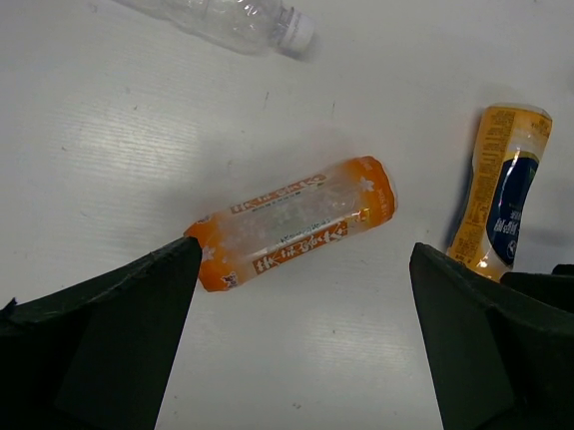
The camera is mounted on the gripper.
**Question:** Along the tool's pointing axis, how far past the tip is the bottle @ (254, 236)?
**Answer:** 8.9 cm.

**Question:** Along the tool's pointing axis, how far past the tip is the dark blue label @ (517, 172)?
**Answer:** 17.1 cm.

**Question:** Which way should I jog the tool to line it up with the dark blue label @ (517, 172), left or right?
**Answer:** Right.

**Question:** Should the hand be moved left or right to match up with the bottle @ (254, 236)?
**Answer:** Left.

